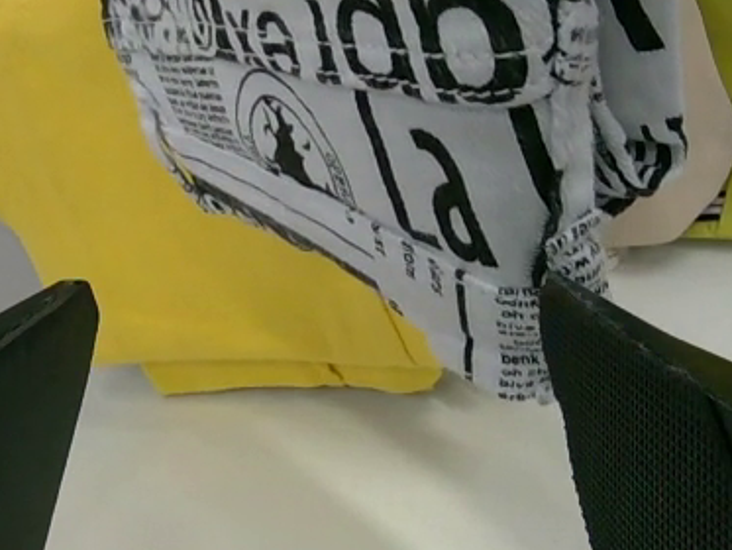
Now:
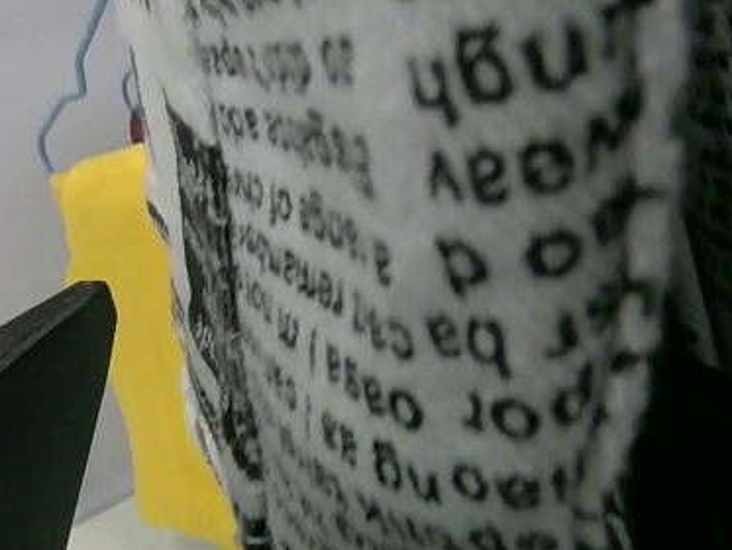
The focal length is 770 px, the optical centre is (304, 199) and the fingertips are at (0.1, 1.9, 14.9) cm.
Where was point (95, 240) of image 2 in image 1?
out of view
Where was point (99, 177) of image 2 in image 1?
out of view
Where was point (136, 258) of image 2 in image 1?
[20, 85]
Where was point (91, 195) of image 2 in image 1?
out of view
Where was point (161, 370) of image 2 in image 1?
[64, 199]
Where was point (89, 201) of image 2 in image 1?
out of view
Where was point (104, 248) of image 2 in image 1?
out of view
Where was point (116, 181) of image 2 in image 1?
out of view
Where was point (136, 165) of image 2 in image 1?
out of view
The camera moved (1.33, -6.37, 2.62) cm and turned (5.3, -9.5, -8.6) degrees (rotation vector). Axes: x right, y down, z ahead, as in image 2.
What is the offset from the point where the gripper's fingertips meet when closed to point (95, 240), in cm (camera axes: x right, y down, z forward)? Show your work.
Match in image 1: out of view, so can't triangulate
Depth ≈ 39.1 cm
Right of the camera = (x - centre x) × depth / focal length = (95 - 304) × 39.1 / 770 = -10.6 cm
Down from the camera = (y - centre y) × depth / focal length = (240 - 199) × 39.1 / 770 = 2.1 cm
From the fingertips = (right, down, depth) - fingertips = (-10.6, 2.1, 39.1) - (0.1, 1.9, 14.9) = (-10.7, 0.2, 24.2) cm
Is that point where the fingertips would close? no
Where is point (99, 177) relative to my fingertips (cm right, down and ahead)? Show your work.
Match in image 1: out of view, so can't triangulate
Depth ≈ 38.5 cm
Right of the camera = (x - centre x) × depth / focal length = (99 - 304) × 38.5 / 770 = -10.2 cm
Down from the camera = (y - centre y) × depth / focal length = (177 - 199) × 38.5 / 770 = -1.1 cm
From the fingertips = (right, down, depth) - fingertips = (-10.2, -1.1, 38.5) - (0.1, 1.9, 14.9) = (-10.3, -3.0, 23.6) cm
Is that point where the fingertips would close? no
